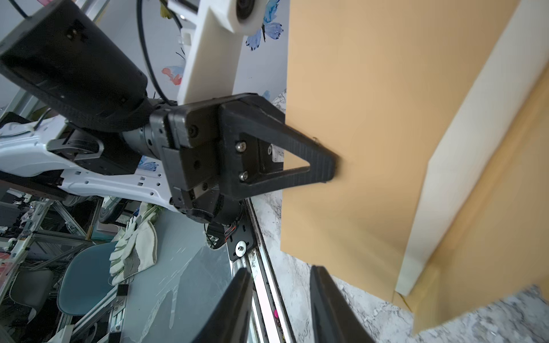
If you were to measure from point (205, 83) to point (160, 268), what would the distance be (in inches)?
23.44

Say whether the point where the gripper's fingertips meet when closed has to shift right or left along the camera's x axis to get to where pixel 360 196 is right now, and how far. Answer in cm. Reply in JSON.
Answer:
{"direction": "right", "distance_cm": 4.7}

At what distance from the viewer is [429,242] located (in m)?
0.102

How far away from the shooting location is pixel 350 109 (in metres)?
0.094

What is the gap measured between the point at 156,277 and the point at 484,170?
2.224ft

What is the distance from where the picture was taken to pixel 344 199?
4.50 inches

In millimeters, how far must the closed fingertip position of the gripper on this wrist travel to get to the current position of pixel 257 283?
305

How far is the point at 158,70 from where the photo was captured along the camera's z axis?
500 millimetres

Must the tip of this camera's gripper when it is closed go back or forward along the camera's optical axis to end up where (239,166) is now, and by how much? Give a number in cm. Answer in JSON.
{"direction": "forward", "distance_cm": 2.1}

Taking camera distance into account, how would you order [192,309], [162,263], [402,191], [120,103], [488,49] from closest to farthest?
[488,49] → [402,191] → [120,103] → [192,309] → [162,263]

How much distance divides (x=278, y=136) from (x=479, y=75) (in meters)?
0.082

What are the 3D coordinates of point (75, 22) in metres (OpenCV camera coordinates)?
(-0.108, -0.074, 0.103)

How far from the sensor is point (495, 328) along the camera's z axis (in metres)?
0.196

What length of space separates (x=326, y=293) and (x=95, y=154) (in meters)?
0.210

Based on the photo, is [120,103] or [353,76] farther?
[120,103]

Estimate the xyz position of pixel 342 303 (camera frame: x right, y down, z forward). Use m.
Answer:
(0.025, 0.046, 0.071)

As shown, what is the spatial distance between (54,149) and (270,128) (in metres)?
0.230

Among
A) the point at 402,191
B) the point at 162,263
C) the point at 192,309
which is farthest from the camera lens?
the point at 162,263

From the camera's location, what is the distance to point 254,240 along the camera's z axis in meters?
0.396

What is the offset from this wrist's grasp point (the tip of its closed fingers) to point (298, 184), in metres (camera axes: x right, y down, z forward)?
(0.013, -0.043, 0.021)

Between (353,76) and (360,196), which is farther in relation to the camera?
(360,196)

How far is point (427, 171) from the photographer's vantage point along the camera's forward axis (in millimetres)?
88

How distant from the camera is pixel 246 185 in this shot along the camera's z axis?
12.4 cm

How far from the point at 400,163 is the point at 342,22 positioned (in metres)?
0.065

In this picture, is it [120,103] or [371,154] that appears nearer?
[371,154]

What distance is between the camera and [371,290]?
136 mm

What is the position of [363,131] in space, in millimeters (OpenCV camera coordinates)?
(43, -18, 95)
